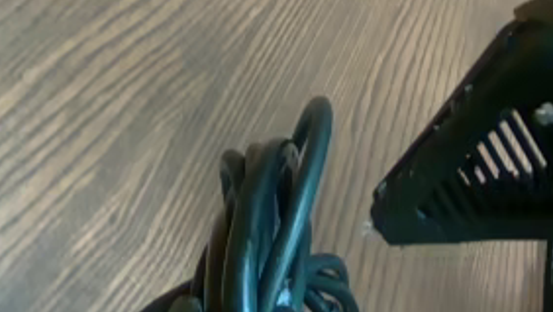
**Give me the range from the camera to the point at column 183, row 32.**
Around 14.6 inches

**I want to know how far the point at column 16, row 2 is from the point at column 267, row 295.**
Around 10.4 inches

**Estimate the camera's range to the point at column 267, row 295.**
Around 3.8 inches

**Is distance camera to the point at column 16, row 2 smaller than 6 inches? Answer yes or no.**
No

